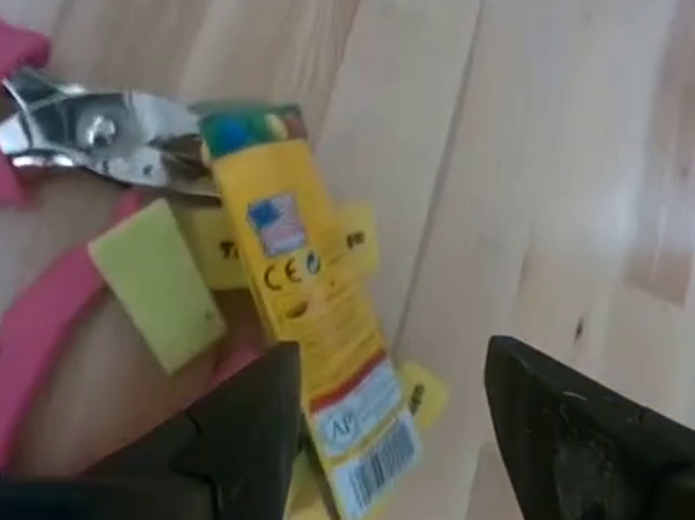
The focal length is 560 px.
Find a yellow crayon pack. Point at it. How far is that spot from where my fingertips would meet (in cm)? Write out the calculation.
Where the fingertips would meet: at (401, 359), depth ≈ 11.0 cm
Yellow crayon pack: at (308, 291), depth ≈ 13.9 cm
Ahead = object depth − fingertip depth = 13.9 − 11.0 = 2.9 cm
Right of the fingertips ≈ -2.0 cm
Down from the fingertips ≈ -1.2 cm
Distance = √(ahead² + right² + down²) = √(2.9² + (-2.0)² + (-1.2)²) = 3.7 cm
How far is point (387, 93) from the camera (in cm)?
18.8
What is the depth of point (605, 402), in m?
0.077
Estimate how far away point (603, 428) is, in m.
0.068
